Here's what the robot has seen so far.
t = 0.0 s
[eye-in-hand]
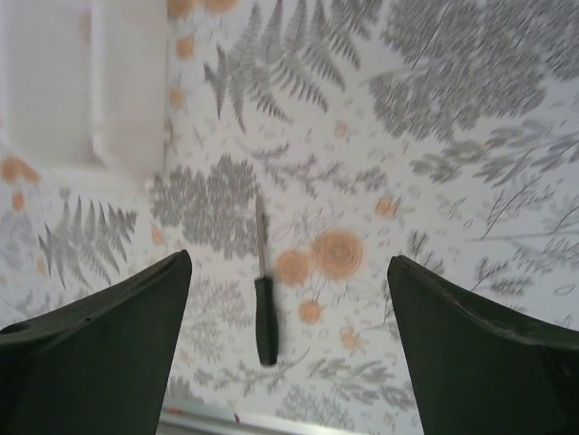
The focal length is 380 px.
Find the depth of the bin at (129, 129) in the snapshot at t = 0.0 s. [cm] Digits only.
30
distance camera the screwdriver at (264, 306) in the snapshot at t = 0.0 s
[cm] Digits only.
31
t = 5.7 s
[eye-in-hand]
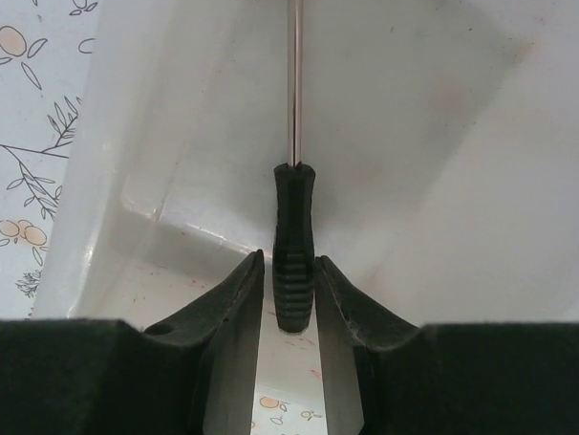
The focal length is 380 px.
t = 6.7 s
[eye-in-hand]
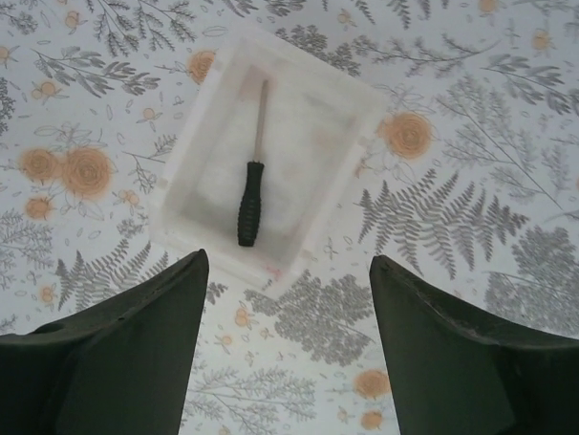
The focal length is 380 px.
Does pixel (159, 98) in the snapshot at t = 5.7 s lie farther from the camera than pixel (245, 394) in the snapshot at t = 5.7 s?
Yes
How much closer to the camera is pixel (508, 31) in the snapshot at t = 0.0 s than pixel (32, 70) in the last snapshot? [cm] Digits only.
9
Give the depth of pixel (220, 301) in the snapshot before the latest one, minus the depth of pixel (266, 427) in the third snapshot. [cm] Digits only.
-28
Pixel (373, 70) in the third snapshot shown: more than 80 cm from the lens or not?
No
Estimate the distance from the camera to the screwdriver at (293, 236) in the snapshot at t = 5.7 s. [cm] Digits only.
14
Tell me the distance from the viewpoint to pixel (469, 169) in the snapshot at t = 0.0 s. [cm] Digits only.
25
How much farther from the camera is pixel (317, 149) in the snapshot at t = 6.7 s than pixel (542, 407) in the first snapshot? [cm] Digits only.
28
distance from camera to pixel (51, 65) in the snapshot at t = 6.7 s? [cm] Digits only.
33
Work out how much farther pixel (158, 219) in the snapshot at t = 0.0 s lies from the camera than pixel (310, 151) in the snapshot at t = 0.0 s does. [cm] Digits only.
7
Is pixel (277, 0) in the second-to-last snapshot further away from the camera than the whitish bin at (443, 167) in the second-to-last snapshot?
No
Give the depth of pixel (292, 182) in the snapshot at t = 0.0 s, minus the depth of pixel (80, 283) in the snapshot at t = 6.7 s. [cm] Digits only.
-5
